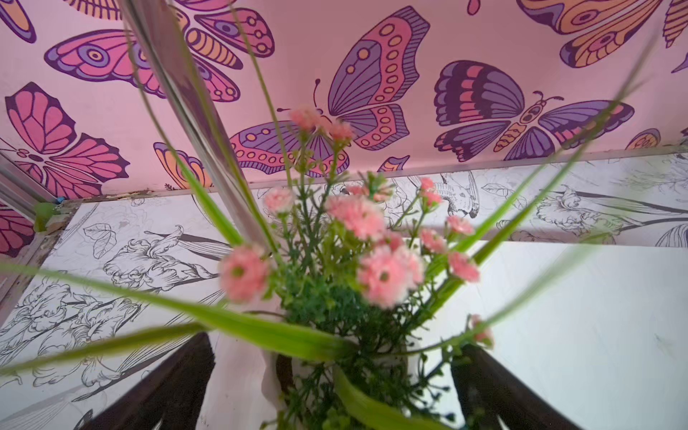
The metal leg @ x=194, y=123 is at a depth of 133mm.
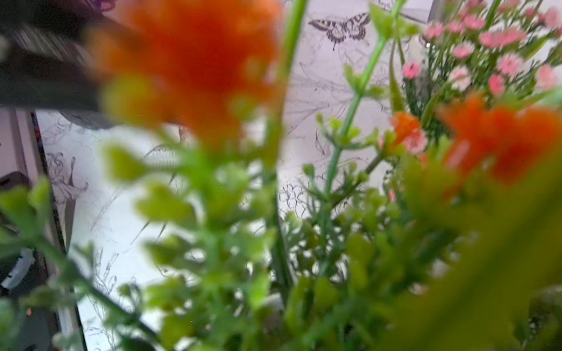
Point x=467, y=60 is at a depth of 168mm.
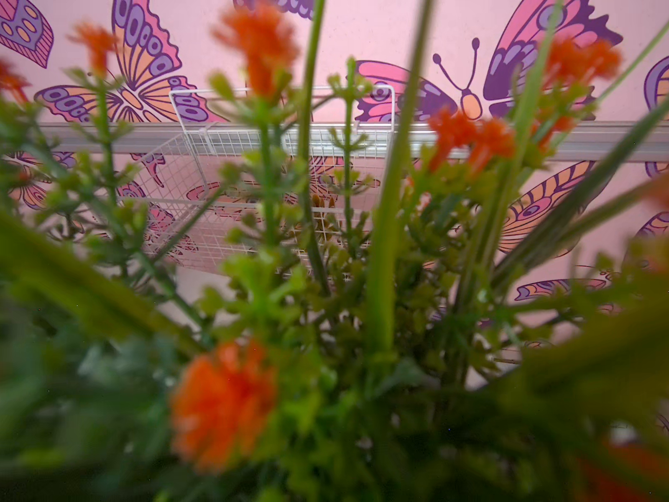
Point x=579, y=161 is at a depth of 320mm.
